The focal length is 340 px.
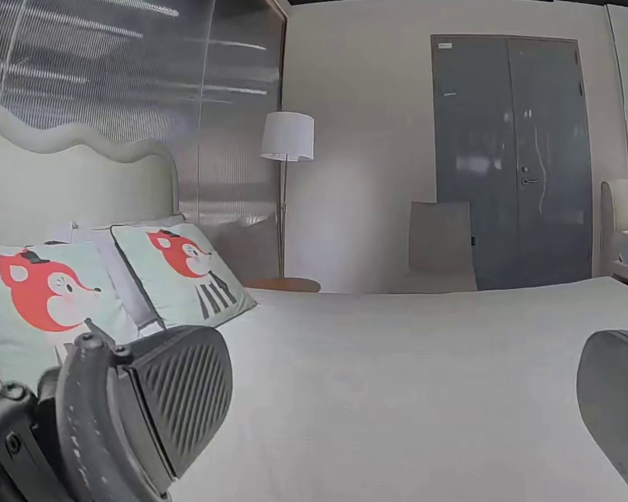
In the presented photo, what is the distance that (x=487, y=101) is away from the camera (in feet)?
7.944

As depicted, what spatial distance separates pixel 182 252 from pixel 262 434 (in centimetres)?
70.0

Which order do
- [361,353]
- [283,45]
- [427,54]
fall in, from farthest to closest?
1. [283,45]
2. [427,54]
3. [361,353]

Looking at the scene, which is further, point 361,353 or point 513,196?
point 513,196

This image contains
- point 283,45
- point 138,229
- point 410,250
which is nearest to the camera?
point 138,229

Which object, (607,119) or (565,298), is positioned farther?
(607,119)

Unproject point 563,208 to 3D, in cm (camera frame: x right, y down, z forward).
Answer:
(212.5, -28.2, 239.7)

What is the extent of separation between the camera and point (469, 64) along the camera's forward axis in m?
2.402

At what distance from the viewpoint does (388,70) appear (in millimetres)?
2614

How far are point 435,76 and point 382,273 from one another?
1772 mm

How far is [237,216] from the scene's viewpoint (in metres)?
2.363

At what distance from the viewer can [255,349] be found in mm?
931

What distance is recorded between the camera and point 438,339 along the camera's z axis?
895mm

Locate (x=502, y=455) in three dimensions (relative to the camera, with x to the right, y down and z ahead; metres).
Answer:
(0.257, 0.337, 0.425)

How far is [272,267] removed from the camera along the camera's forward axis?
285.0 centimetres

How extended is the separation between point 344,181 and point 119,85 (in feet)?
6.463

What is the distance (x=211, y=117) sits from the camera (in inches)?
77.79

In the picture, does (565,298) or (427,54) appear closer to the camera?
(565,298)

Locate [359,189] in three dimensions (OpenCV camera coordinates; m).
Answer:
(0.374, -0.514, 2.827)

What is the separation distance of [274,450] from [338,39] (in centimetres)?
311.2

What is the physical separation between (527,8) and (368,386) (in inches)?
132.57

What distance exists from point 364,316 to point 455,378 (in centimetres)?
48.1

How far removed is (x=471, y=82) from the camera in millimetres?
2429
